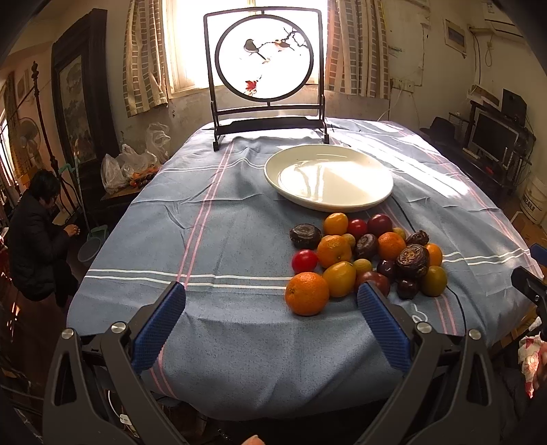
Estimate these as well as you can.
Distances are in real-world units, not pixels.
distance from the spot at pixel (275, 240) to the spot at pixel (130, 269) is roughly 8.8 inches
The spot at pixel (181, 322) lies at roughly 7.6 inches from the camera.
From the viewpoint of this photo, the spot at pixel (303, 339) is 6.8 inches away.
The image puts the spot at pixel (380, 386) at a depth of 5.2 inches.
